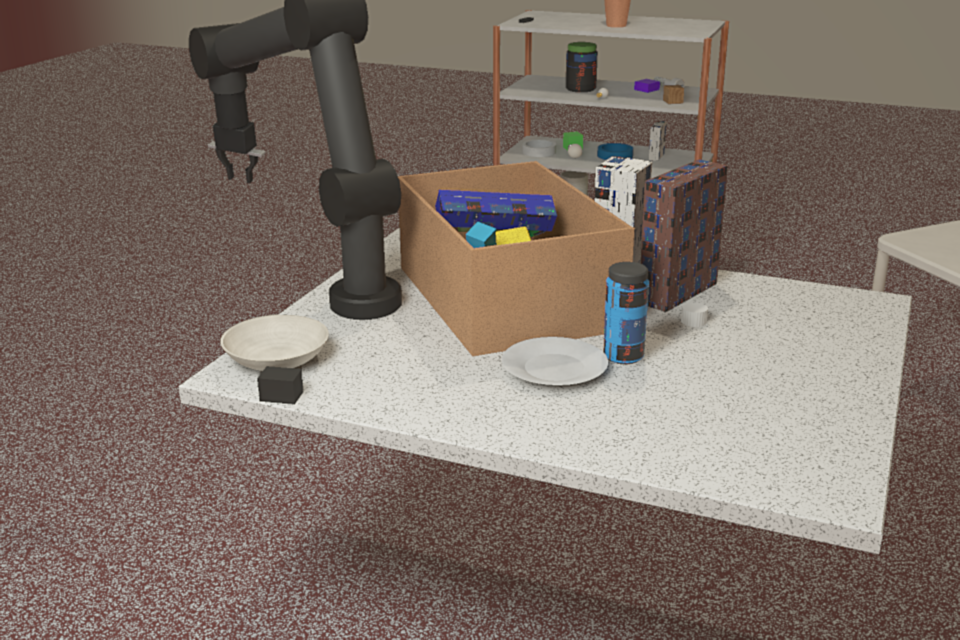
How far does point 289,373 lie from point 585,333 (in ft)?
1.526

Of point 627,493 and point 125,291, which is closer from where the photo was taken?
point 627,493

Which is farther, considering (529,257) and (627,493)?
(529,257)

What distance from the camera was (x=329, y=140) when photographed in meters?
1.686

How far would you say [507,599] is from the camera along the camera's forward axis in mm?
2143

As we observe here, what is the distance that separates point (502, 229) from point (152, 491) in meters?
1.134

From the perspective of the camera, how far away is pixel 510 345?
5.399 ft

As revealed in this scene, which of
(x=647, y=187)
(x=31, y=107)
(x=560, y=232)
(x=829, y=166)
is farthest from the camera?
(x=31, y=107)

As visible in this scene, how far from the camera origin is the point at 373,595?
2156mm

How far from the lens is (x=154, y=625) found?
2.080 m

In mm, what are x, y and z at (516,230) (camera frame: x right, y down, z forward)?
(60, -147, 1788)

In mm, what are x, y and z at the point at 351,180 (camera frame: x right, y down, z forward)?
(-196, -213, 1668)

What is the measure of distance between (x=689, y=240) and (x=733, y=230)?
2.374 metres

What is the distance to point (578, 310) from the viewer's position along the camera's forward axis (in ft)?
5.457

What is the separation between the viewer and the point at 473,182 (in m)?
1.931

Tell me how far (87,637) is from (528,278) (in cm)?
113.2

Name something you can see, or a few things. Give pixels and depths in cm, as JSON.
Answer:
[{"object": "box", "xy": [496, 209], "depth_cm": 178.7}, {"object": "cube", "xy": [481, 236], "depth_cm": 169.2}]

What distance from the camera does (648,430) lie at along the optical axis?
143.1cm
